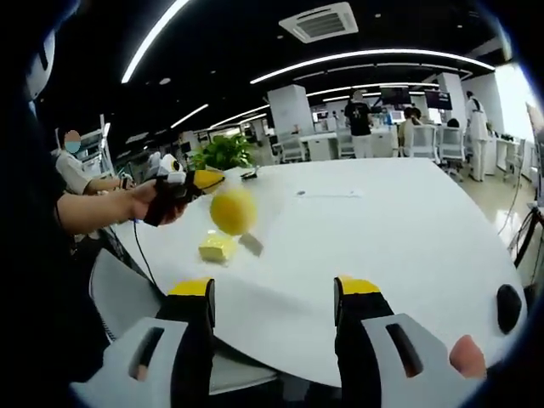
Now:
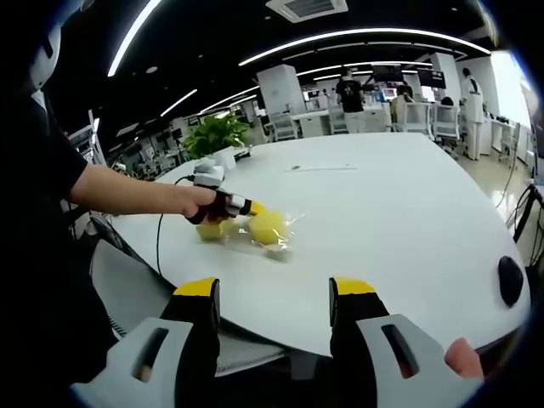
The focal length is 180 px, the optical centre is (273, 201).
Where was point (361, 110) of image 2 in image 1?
[369, 133]
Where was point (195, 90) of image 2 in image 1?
[207, 105]
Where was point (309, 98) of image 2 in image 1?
[318, 119]
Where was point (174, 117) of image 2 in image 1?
[184, 130]
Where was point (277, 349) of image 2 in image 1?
[271, 373]
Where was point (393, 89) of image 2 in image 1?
[401, 112]
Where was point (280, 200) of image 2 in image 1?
[284, 225]
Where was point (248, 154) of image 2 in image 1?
[255, 175]
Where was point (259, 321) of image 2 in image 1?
[256, 345]
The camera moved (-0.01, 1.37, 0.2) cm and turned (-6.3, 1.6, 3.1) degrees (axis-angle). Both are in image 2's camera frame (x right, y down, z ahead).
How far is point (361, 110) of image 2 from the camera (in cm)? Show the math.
Same point in image 1: (369, 133)
Lens distortion: too large to triangulate
Depth by eye ≈ 229.5 cm
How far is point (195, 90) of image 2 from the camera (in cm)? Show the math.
Same point in image 1: (207, 105)
Lens distortion: too large to triangulate
Depth by eye ≈ 429.8 cm
